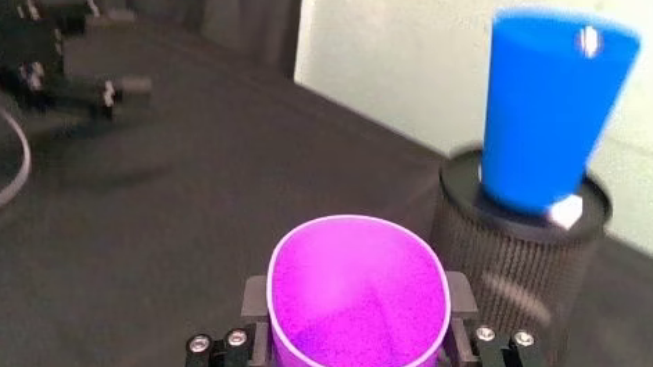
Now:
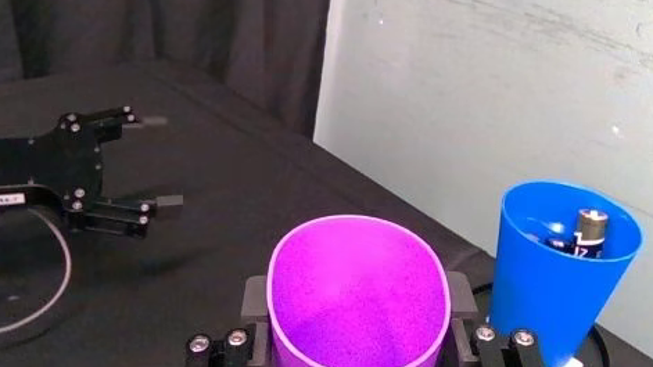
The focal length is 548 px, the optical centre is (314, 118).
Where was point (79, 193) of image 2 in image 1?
[37, 67]
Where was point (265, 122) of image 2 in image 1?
[241, 64]
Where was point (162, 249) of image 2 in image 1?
[132, 164]
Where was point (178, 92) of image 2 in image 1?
[150, 39]
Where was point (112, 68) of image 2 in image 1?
hidden
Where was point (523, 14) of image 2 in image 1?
out of view
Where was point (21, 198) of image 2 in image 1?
out of view
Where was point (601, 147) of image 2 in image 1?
hidden
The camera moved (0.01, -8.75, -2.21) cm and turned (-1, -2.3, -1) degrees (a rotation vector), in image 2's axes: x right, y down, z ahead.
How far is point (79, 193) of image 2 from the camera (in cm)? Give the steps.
In image 1: (37, 67)
Lens distortion: small
With the camera's turn undone = (37, 67) rotated by (1, 2.3, 1) degrees = (65, 54)
Parallax in y = 54 - 193 = -139 px
Pixels from centre = 54 - 118 = -64 px
Depth = (focal length * move down - pixels from centre * move ahead) / parallax = (548 * (-8.75) - (-64) * (-2.21)) / (-139) = (-4795 - 141.44) / (-139) = -4936.44 / (-139) = 35.5 cm
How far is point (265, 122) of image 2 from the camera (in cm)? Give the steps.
In image 1: (241, 64)
Lens distortion: small
With the camera's turn undone = (241, 64) rotated by (1, 2.3, 1) degrees = (264, 54)
Parallax in y = 54 - 122 = -68 px
Pixels from centre = 54 - 118 = -64 px
Depth = (focal length * move down - pixels from centre * move ahead) / parallax = (548 * (-8.75) - (-64) * (-2.21)) / (-68) = (-4795 - 141.44) / (-68) = -4936.44 / (-68) = 72.6 cm
